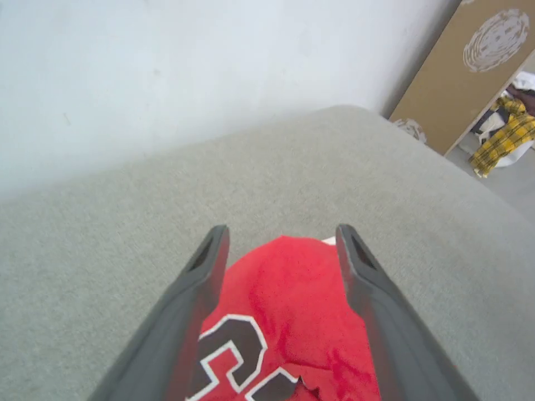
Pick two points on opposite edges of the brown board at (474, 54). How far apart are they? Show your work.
Real size ~ 23.8 cm
Opposite edges: (444, 30), (508, 81)
Size in pixels = sqrt((508 - 444)**2 + (81 - 30)**2) = 82 px
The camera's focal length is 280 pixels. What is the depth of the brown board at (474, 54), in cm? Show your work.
Depth = focal length * real size / size in pixels = 280 * 23.8 / 82 = 81.3 cm
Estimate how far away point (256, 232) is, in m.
0.276
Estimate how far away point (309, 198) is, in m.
0.330
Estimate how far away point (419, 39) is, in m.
0.883
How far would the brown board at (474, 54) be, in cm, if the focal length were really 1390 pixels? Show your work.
Depth = focal length * real size / size in pixels = 1390 * 23.8 / 82 = 403.4 cm
